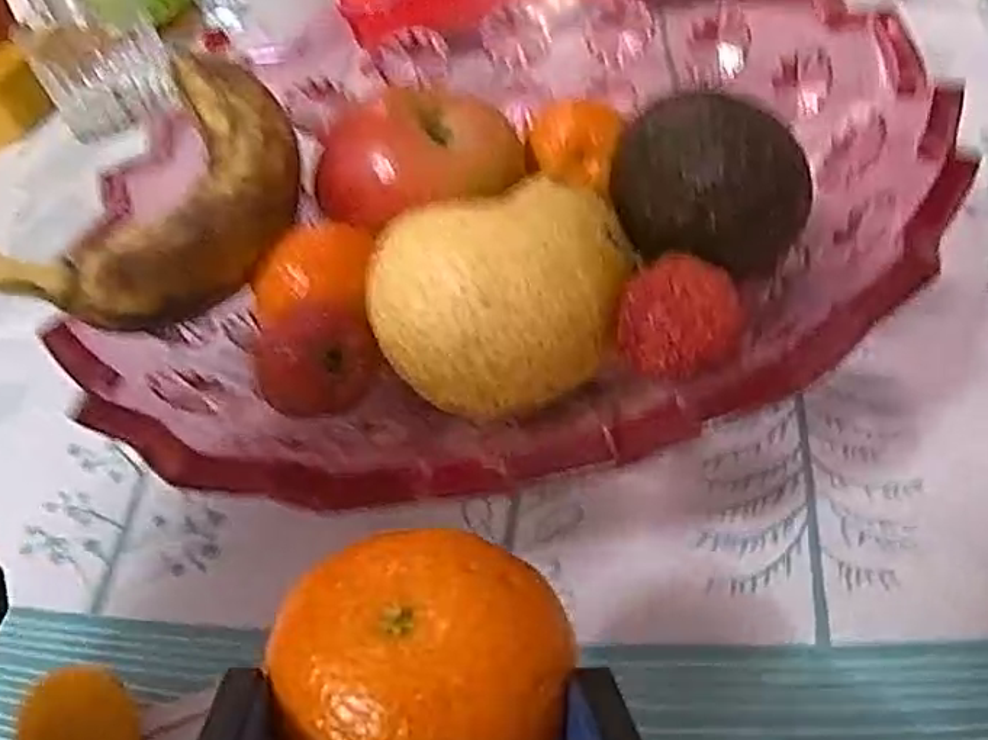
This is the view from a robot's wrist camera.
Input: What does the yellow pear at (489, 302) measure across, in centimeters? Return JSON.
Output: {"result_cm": 6.9}
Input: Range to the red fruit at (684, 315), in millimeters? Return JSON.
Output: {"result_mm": 204}
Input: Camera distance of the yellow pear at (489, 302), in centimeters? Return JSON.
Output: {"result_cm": 21.1}
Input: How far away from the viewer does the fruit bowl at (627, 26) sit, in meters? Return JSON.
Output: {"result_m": 0.309}
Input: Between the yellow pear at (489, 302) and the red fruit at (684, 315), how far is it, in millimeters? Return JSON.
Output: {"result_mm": 47}
